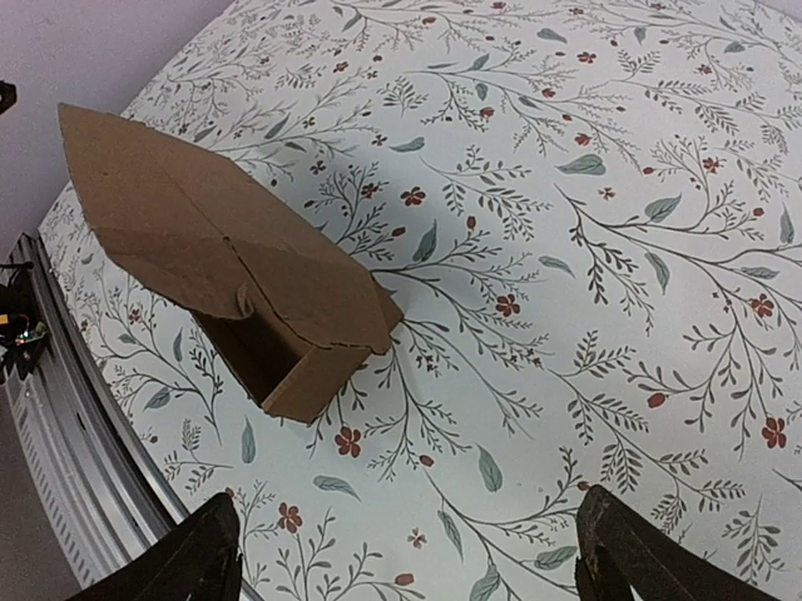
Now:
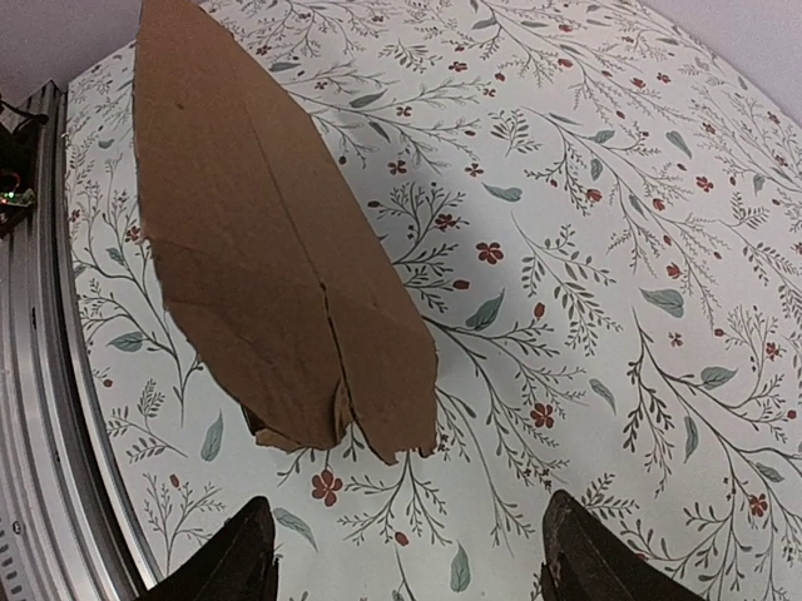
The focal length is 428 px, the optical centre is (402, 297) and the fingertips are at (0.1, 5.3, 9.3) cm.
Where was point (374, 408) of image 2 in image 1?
[301, 314]
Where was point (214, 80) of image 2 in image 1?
[126, 153]
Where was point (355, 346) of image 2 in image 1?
[269, 272]
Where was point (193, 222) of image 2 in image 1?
[119, 219]
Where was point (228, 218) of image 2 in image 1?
[145, 215]
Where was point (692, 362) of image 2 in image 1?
[631, 205]
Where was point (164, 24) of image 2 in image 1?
[79, 132]
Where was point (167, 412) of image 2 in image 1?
[206, 439]
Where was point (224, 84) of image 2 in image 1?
[135, 153]
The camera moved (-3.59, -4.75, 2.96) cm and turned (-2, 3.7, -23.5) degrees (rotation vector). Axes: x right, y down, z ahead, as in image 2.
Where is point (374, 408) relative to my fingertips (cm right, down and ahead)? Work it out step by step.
In image 1: (301, 314)
Lens distortion: small
With the camera's turn undone = (301, 314) rotated by (2, -3.7, 23.5) degrees = (277, 252)
Parallax in y = 252 - 408 = -156 px
Pixels from centre = 252 - 297 = -45 px
Depth = (focal length * move down - pixels from centre * move ahead) / parallax = (428 * (-4.75) - (-45) * 2.96) / (-156) = (-2033 - (-133.2)) / (-156) = -1899.8 / (-156) = 12.2 cm
Right of the camera = (x - centre x) * depth / focal length = (374 - 402) * 12.2 / 428 = -0.8 cm
Down from the camera = (y - centre y) * depth / focal length = (408 - 297) * 12.2 / 428 = 3.2 cm
Offset = (right, down, depth) - fingertips = (-0.8, 3.2, 12.2) - (0.1, 5.3, 9.3) = (-0.9, -2.1, 2.9) cm
Is that point where the fingertips would close? no
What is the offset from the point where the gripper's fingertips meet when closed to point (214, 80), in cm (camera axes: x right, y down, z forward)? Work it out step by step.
In image 1: (126, 153)
Lens distortion: too large to triangulate
Depth ~ 12.6 cm
Right of the camera ~ -6.5 cm
Down from the camera ~ -7.6 cm
Offset = (right, down, depth) - fingertips = (-6.5, -7.6, 12.6) - (0.1, 5.3, 9.3) = (-6.6, -12.9, 3.3) cm
Is that point where the fingertips would close? no
